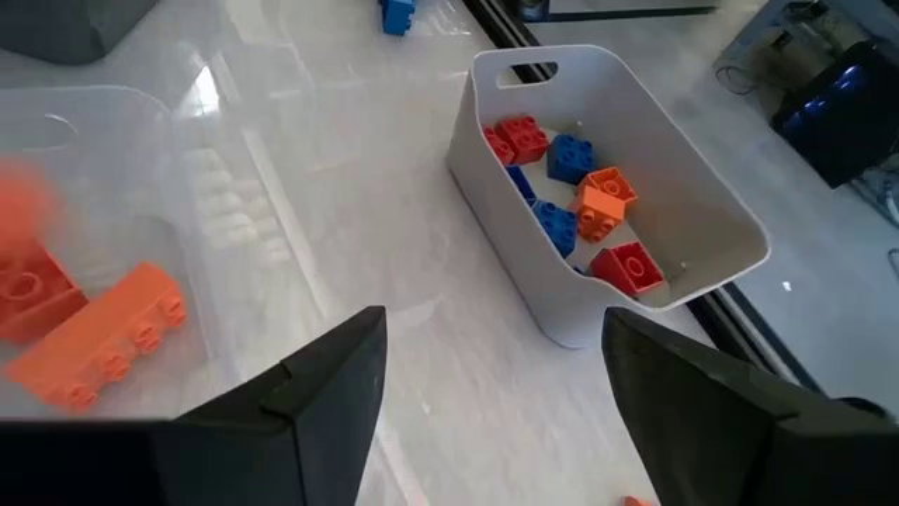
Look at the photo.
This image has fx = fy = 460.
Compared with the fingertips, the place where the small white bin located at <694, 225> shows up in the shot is higher.
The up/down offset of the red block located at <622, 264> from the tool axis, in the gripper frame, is 5.2 cm down.
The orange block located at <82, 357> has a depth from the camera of 17.9 cm.
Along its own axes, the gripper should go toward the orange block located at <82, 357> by 15.6 cm to the left and 4.6 cm down.
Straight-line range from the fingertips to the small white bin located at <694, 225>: 27.1 cm.
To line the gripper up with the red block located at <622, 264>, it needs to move 9.8 cm to the right.
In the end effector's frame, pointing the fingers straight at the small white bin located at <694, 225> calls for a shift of 16.2 cm to the right and 4.0 cm down.
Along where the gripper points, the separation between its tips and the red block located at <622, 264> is 17.0 cm.
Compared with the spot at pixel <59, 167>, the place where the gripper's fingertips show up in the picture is lower.
